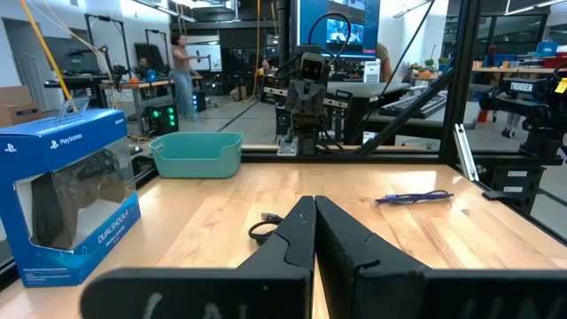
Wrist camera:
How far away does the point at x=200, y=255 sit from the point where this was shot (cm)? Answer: 38.9
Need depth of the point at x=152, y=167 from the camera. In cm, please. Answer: 67.4
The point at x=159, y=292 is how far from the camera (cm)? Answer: 3.6
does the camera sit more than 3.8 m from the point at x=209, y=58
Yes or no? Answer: Yes
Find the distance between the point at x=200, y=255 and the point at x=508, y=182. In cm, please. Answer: 76.2
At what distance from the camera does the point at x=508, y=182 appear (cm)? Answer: 72.2
